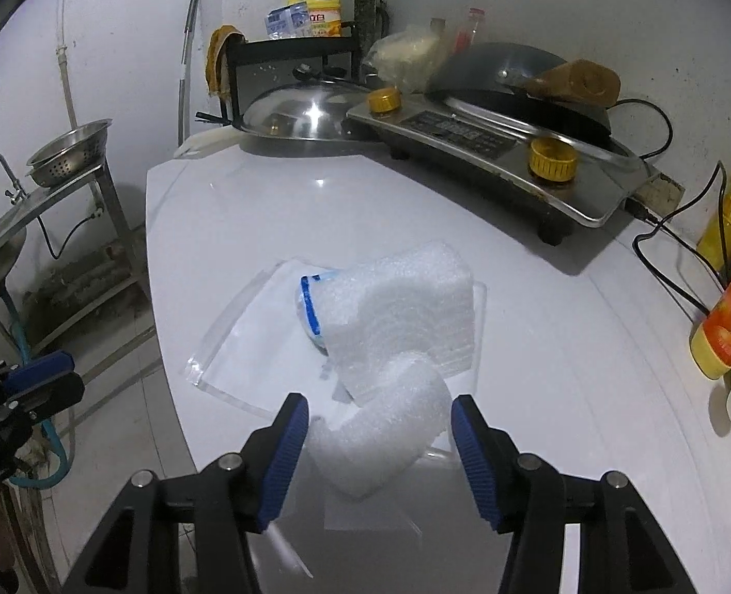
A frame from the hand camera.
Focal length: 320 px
Prompt: Report the depth difference of the induction cooker at (486, 137) with respect to the foam roll at (378, 435).
a: 5 inches
b: 3 inches
Response: a

Prompt: Out of the folded white foam sheet at (414, 302) and the steel lid at (301, 113), which one is the farther away?
a: the folded white foam sheet
b: the steel lid
Response: b

Prompt: Find the depth of pixel (274, 405). Roughly is fine.
Response: 6 inches

